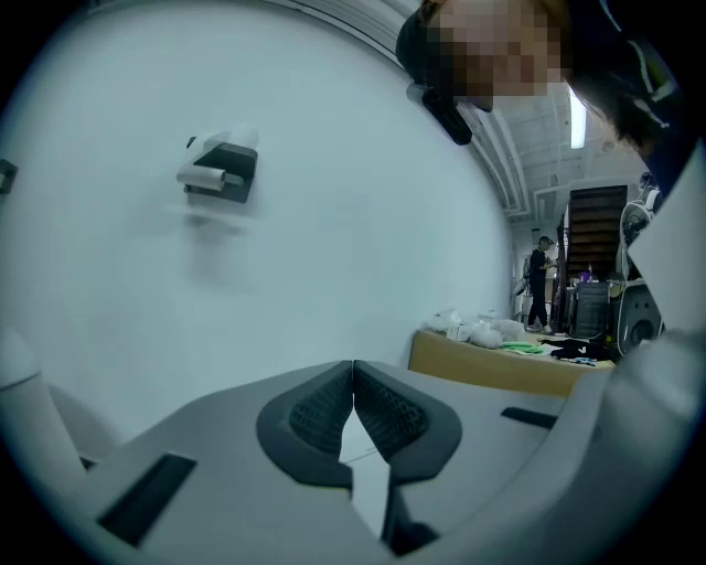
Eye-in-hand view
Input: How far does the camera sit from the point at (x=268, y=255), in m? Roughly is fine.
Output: 0.43 meters
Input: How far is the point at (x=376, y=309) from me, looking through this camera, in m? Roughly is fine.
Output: 0.63 meters
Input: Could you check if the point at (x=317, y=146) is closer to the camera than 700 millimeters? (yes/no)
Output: yes
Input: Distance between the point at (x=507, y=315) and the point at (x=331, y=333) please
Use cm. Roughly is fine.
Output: 286 centimeters
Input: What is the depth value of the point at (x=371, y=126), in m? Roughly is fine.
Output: 0.62 meters
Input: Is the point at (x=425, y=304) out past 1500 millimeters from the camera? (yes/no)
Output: no
